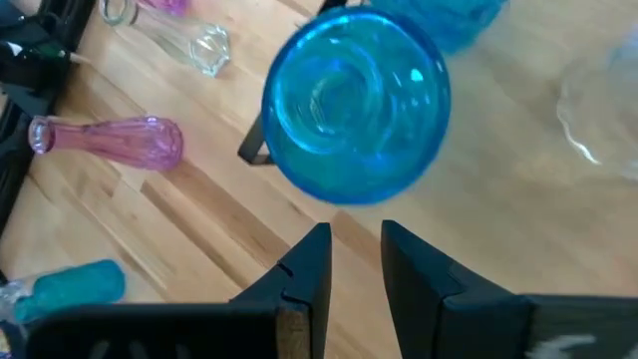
Pixel (371, 336) and pixel (512, 155): distance (inches)? Leave out the unit.
10.3
Depth reading at pixel (150, 175) (inches)? Leave out the unit.
17.5
Which is the more faraway one, pixel (512, 155) or pixel (436, 302)?
pixel (512, 155)
